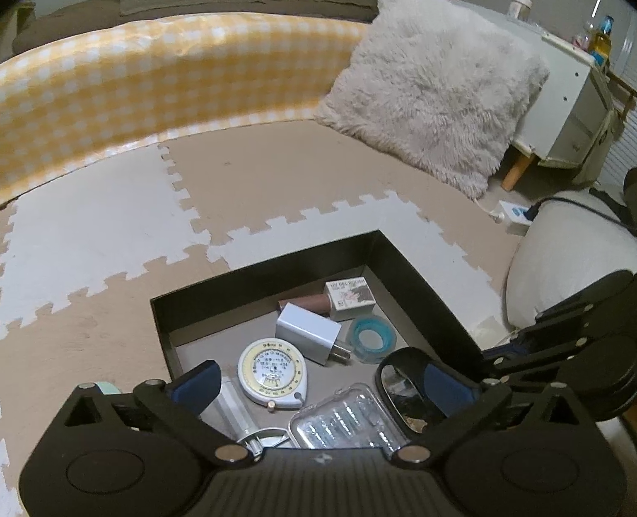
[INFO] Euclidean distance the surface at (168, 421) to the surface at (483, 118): 56.7 centimetres.
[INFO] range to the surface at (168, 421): 6.7 centimetres.
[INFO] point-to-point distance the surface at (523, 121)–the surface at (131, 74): 69.9 centimetres.
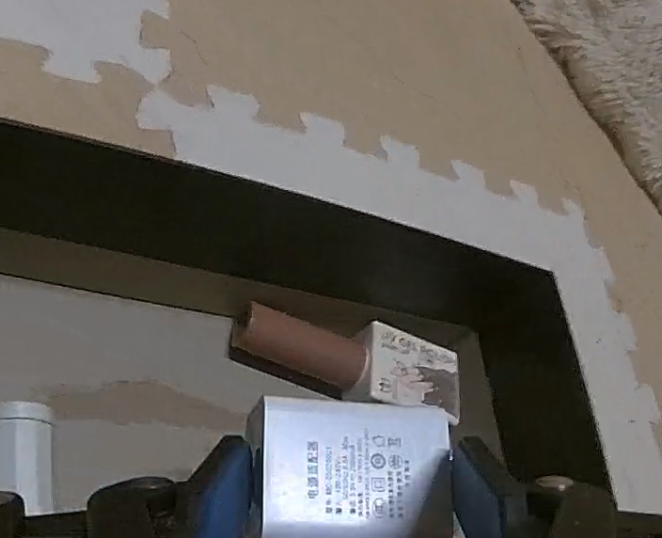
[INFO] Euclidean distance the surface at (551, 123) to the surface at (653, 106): 9.1 centimetres.
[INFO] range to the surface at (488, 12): 52.3 centimetres.
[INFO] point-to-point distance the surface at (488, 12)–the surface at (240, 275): 39.5 centimetres.
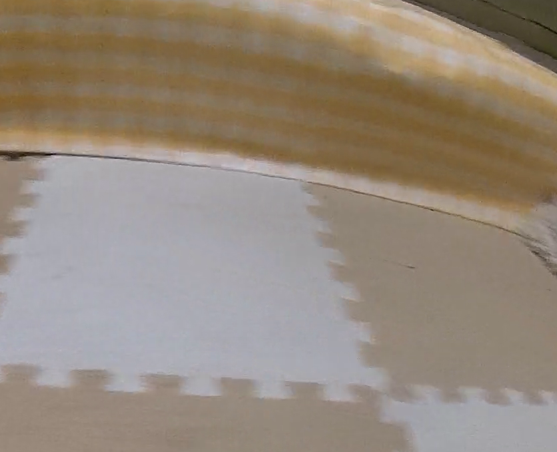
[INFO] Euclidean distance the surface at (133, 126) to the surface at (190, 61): 10.0 centimetres.
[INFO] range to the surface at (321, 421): 29.8 centimetres.
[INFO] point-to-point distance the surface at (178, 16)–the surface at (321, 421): 35.6 centimetres.
